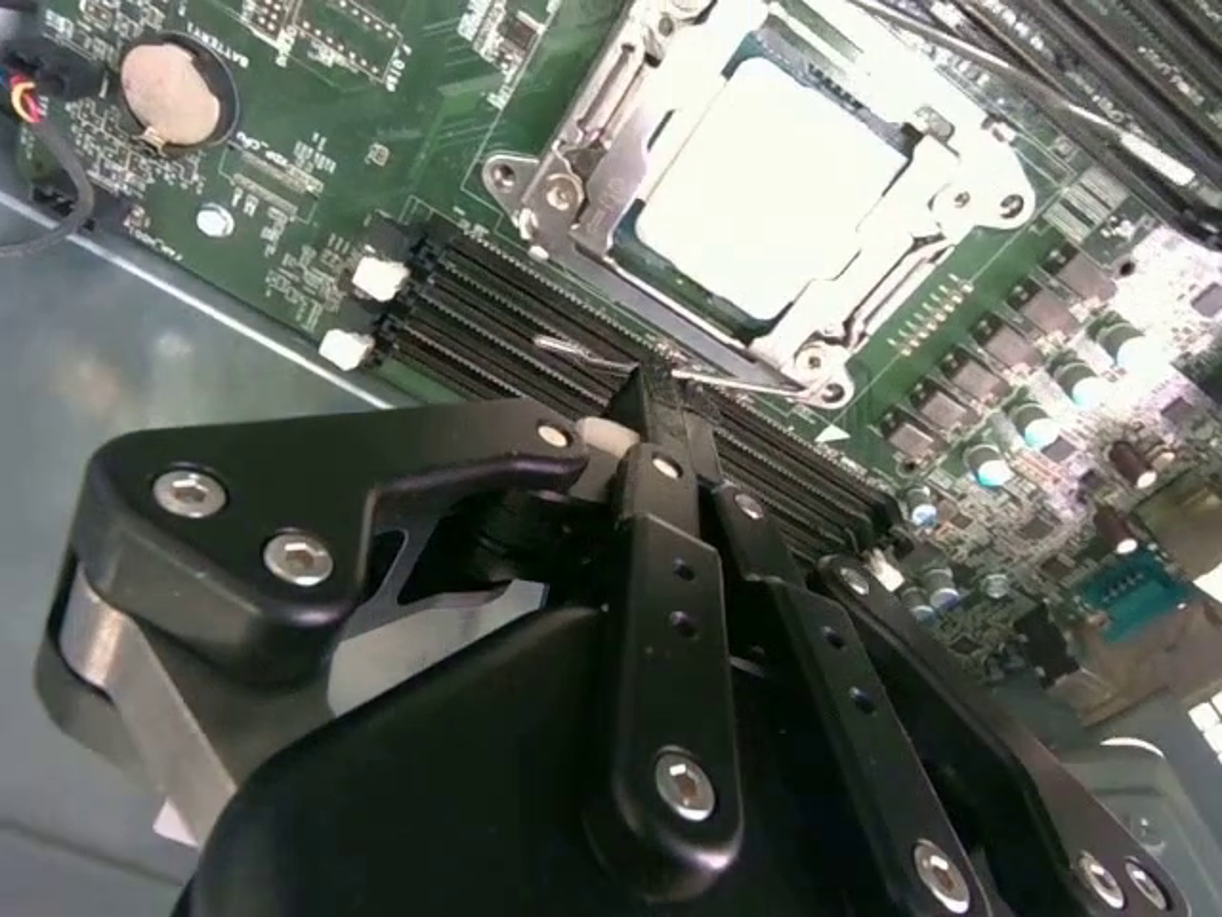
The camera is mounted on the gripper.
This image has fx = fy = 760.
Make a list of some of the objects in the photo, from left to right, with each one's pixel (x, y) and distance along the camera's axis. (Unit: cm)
- green motherboard: [352, 111]; 16.0 cm
- cylindrical capacitor: [911, 598]; 21.9 cm
- cylindrical capacitor: [921, 505]; 19.7 cm
- cylindrical capacitor: [940, 585]; 21.4 cm
- cylindrical capacitor: [986, 465]; 18.8 cm
- cylindrical capacitor: [997, 585]; 21.8 cm
- cylindrical capacitor: [1033, 425]; 18.1 cm
- cylindrical capacitor: [1085, 388]; 17.4 cm
- cylindrical capacitor: [1112, 526]; 19.8 cm
- cylindrical capacitor: [1123, 455]; 18.8 cm
- cylindrical capacitor: [1125, 344]; 16.8 cm
- cylindrical capacitor: [1161, 457]; 18.9 cm
- black RAM slot: [1167, 119]; 14.8 cm

